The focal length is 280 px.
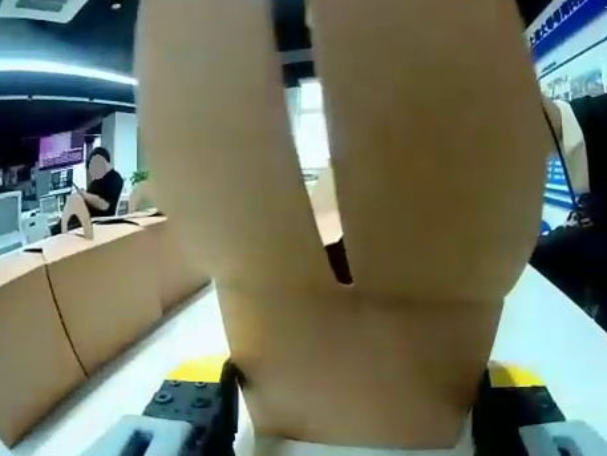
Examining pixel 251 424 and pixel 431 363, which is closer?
pixel 431 363

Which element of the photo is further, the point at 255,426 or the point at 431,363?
the point at 255,426

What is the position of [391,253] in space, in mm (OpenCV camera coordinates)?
(20, 6, 62)

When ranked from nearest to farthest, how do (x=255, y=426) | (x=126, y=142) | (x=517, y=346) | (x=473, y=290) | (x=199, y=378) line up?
(x=473, y=290) → (x=199, y=378) → (x=255, y=426) → (x=517, y=346) → (x=126, y=142)

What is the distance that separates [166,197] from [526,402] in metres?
0.122

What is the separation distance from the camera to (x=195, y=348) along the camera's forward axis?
18.0cm

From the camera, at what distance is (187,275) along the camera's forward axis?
10.50 inches

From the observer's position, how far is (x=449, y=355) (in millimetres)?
72

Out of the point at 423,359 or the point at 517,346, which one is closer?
the point at 423,359

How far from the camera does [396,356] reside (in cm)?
7.6

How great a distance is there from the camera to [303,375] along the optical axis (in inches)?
3.48

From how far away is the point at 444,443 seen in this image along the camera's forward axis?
8.5 centimetres

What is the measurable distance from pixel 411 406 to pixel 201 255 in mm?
88

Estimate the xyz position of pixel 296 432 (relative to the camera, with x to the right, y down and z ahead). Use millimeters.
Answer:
(-7, 92, 103)

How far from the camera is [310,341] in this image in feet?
0.271

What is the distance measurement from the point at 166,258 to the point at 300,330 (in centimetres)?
20.0

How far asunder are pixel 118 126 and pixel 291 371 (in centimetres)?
631.5

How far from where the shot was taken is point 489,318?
0.215ft

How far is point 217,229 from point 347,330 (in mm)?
46

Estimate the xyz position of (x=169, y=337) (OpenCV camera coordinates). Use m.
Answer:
(-0.109, 0.084, 0.193)

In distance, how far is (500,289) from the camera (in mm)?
60

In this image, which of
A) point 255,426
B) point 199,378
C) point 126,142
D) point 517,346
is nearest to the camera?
point 199,378
